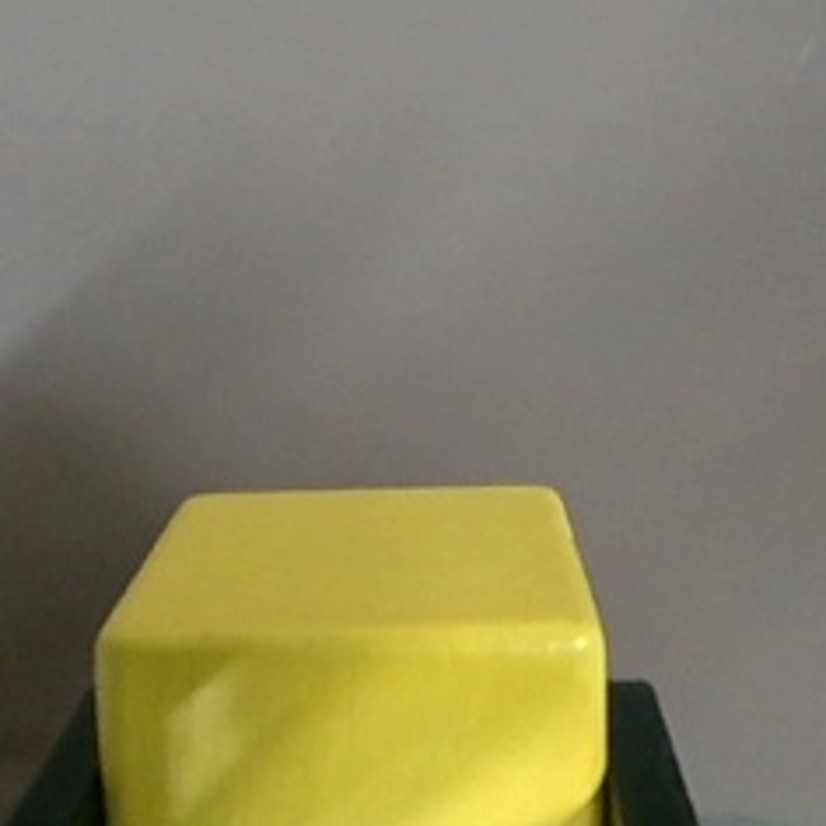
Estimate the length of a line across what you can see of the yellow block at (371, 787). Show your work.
True span ≈ 4.7 cm
Endpoints: (106, 787), (596, 787)
Span in the image = 596 − 106 = 490 px
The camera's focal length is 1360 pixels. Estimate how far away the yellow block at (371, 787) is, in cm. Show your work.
Depth = focal length × true span / span in the image = 1360 × 4.7 / 490 = 13.0 cm
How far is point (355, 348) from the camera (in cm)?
44.1
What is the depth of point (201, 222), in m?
0.425
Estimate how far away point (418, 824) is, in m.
0.129
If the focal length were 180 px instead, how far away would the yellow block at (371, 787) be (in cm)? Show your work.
Depth = focal length × true span / span in the image = 180 × 4.7 / 490 = 1.7 cm
